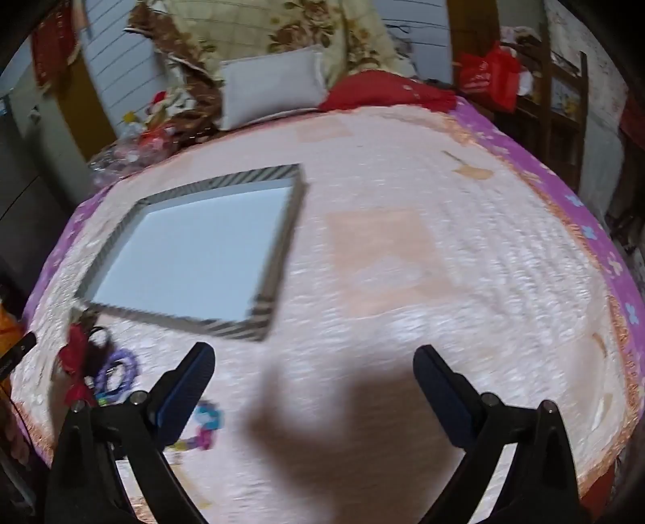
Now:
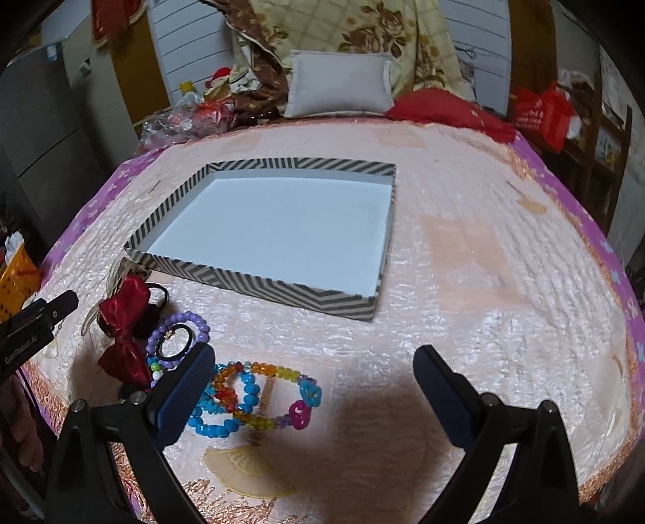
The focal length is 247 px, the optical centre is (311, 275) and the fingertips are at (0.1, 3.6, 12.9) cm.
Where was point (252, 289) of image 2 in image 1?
[162, 323]
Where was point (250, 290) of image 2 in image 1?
[164, 324]
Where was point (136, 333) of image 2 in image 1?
[90, 373]
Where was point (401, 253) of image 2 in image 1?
[301, 260]
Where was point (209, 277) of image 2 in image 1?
[132, 316]
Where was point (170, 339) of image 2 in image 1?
[113, 375]
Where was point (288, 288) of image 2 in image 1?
[180, 321]
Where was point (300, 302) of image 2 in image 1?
[197, 331]
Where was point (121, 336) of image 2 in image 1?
[76, 378]
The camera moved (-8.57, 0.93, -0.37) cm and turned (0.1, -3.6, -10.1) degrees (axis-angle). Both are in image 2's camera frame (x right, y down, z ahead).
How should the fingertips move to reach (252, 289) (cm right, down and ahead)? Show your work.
Match in image 1: (162, 323)
Lens distortion: too large to triangulate
Depth by eye ~ 21.7 cm
Right of the camera = (x - centre x) * depth / focal length = (252 - 311) * 21.7 / 247 = -5.2 cm
Down from the camera = (y - centre y) * depth / focal length = (289 - 275) * 21.7 / 247 = 1.2 cm
From the fingertips = (right, down, depth) - fingertips = (-5.2, 1.2, 21.7) - (0.1, 3.6, 12.9) = (-5.3, -2.4, 8.8) cm
Between the fingers? no
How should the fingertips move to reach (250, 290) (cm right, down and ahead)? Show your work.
Match in image 1: (164, 324)
Lens distortion: too large to triangulate
Depth by eye ~ 22.0 cm
Right of the camera = (x - centre x) * depth / focal length = (250 - 311) * 22.0 / 247 = -5.4 cm
Down from the camera = (y - centre y) * depth / focal length = (290 - 275) * 22.0 / 247 = 1.3 cm
From the fingertips = (right, down, depth) - fingertips = (-5.4, 1.3, 22.0) - (0.1, 3.6, 12.9) = (-5.5, -2.3, 9.1) cm
Between the fingers? no
